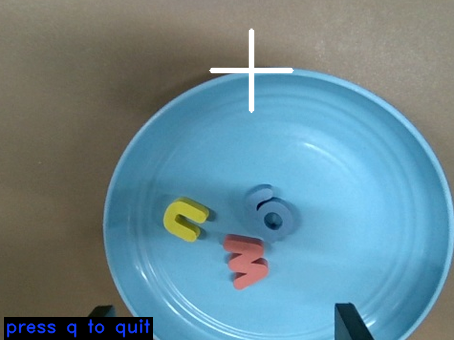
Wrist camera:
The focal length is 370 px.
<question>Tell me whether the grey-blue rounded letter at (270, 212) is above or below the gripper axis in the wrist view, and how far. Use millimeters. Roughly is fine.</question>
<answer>Up 30 millimeters.</answer>
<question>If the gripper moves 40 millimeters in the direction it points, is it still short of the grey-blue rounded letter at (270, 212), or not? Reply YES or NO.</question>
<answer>YES.</answer>
